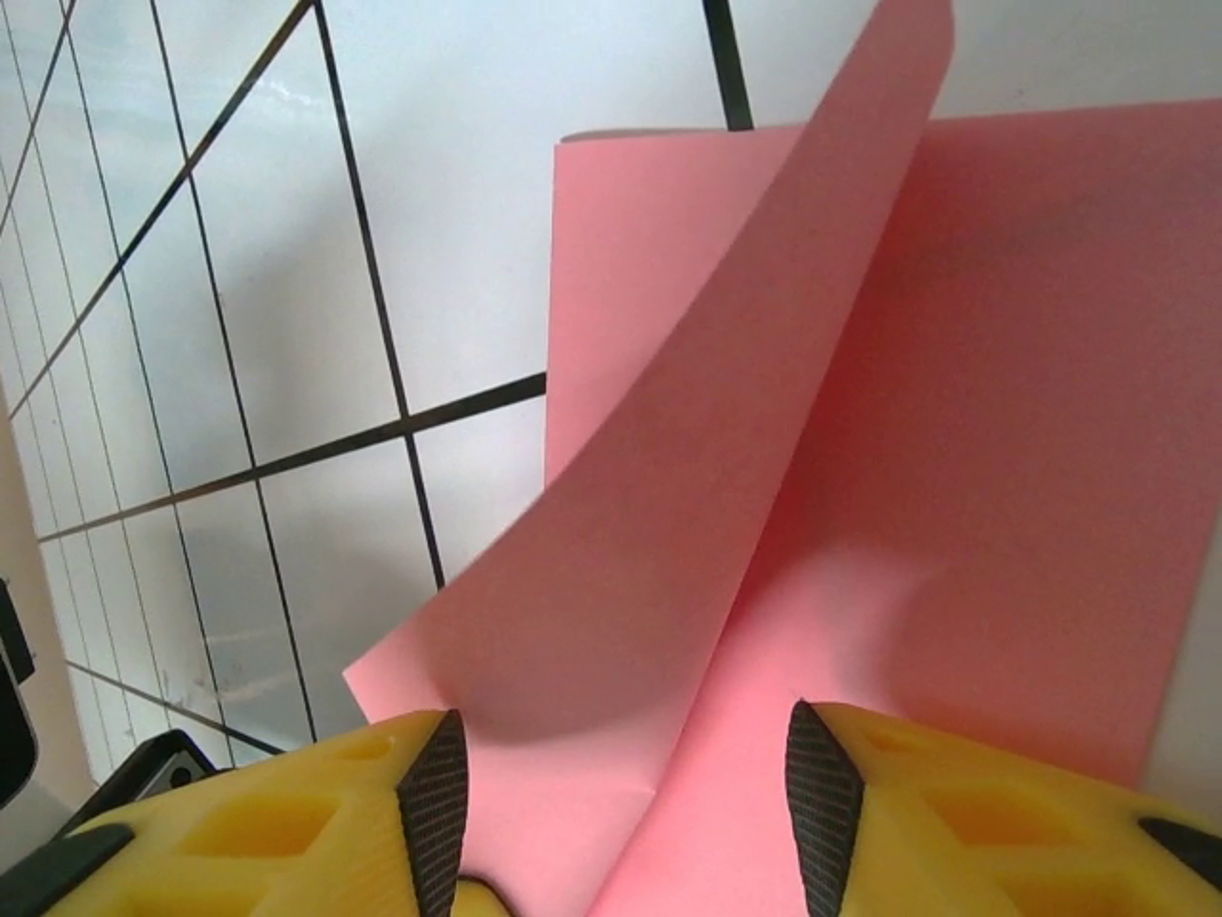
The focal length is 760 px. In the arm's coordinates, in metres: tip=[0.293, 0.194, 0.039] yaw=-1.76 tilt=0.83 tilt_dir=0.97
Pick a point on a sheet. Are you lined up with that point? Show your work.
Sheet: pixel (993, 478)
Going straight down, the gripper lands at: (678, 717)
Gap right in the image ~ 0.031 m
Gap up in the image ~ 0.033 m
Image right, in the arm's axes = (cos(yaw), sin(yaw)) = (cos(-1.76), sin(-1.76)) = (-0.188, -0.982)
Image up, in the arm's axes = (-sin(yaw), cos(yaw)) = (0.982, -0.188)
Move = gap right * image right + gap up * image up = 0.031 * (-0.188, -0.982) + 0.033 * (0.982, -0.188) = (0.027, -0.037) m
Target = tip + move = (0.293, 0.194) + (0.027, -0.037) = (0.320, 0.157) m
Length of the move = sqrt(0.027**2 + (-0.037)**2) = 0.046 m
Lined up (within 0.02 m)? 0.046 >= 0.02, so no
